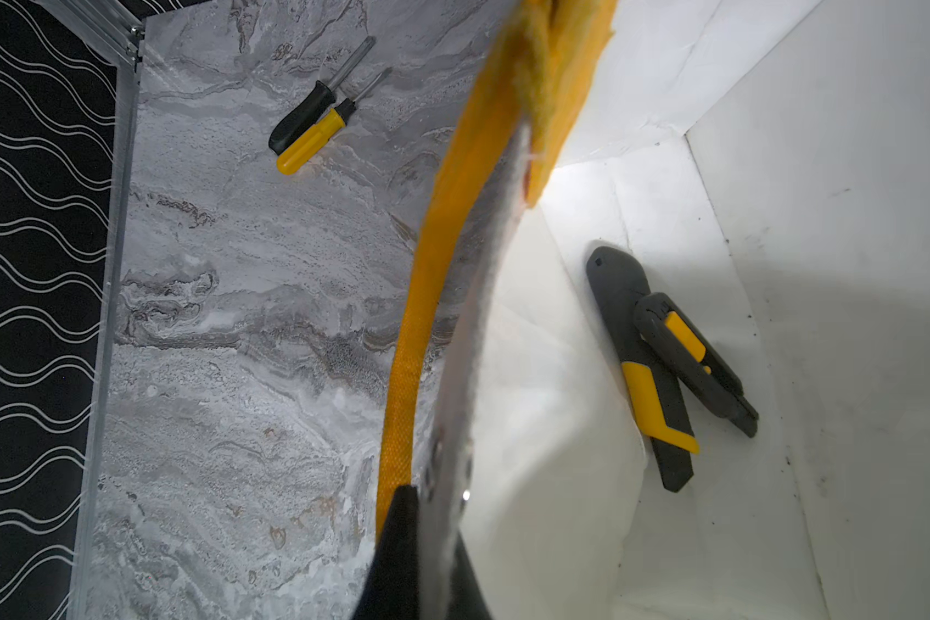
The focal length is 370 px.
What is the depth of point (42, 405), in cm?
34.3
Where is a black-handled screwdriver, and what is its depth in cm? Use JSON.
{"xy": [320, 99], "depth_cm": 34.9}
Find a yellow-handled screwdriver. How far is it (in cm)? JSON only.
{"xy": [313, 140], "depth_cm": 34.6}
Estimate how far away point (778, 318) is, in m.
0.253
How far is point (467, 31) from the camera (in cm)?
35.2
